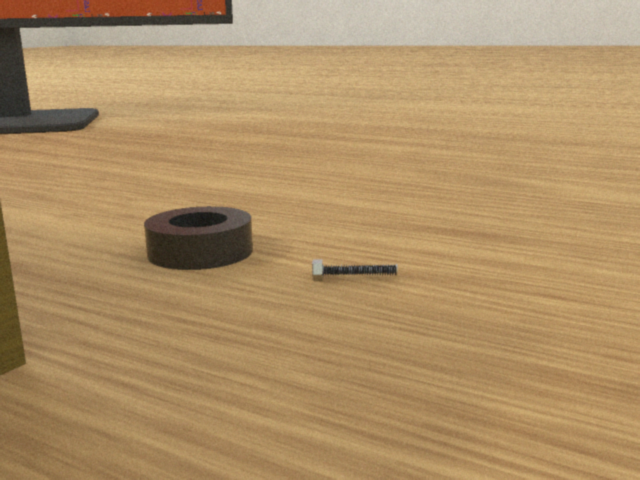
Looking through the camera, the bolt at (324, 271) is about 34.2cm away.
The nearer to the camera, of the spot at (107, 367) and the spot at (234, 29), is the spot at (107, 367).
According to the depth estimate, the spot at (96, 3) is 88.3cm from the camera.
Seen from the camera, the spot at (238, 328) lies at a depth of 29.2cm.
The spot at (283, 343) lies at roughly 27.8cm from the camera.
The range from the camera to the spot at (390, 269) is 34.1cm.
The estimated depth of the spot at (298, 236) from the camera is 41.6cm.
